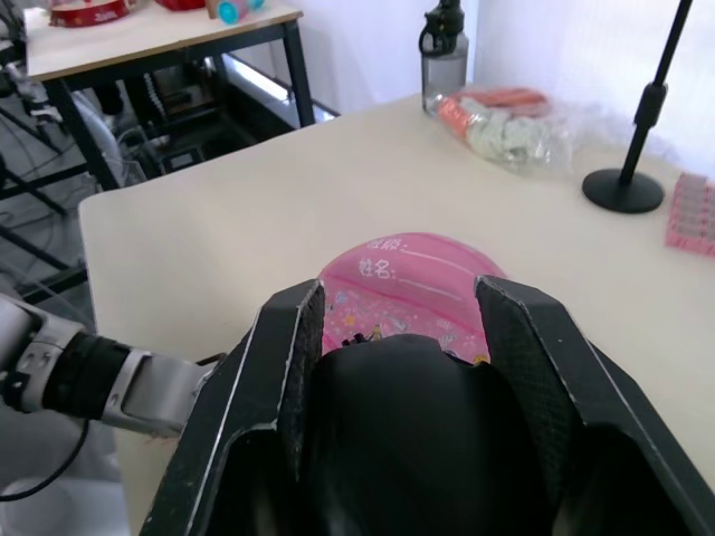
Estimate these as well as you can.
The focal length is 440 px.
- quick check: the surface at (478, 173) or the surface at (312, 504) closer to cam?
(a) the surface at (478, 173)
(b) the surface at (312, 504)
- (b)
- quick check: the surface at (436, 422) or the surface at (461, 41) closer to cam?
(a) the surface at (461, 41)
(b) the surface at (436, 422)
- (b)
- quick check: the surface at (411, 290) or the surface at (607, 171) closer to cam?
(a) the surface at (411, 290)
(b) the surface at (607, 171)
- (a)
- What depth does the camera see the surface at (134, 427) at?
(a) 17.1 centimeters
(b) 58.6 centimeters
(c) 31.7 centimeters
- (c)
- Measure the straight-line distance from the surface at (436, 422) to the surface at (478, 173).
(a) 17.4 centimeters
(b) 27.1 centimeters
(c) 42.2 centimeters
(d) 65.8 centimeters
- (d)
